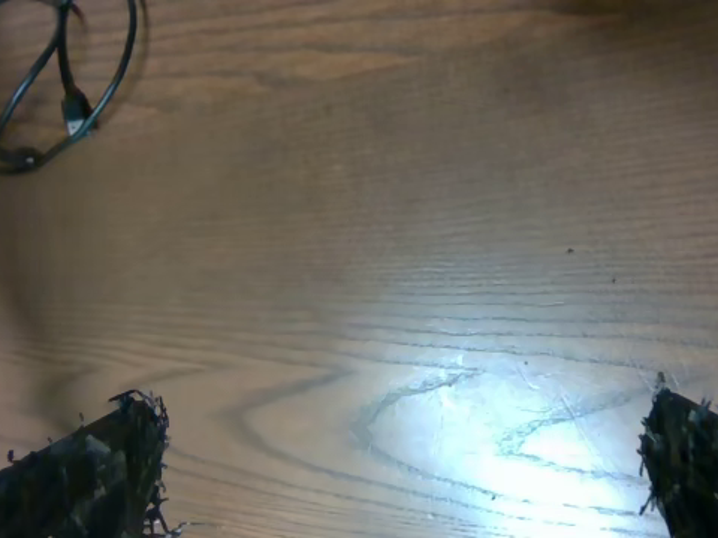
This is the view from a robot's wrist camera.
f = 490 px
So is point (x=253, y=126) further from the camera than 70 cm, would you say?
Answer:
No
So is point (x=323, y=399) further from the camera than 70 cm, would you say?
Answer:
No
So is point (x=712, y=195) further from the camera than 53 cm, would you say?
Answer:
No
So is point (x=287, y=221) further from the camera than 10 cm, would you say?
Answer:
Yes
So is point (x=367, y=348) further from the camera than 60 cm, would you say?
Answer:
No
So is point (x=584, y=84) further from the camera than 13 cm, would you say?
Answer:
Yes
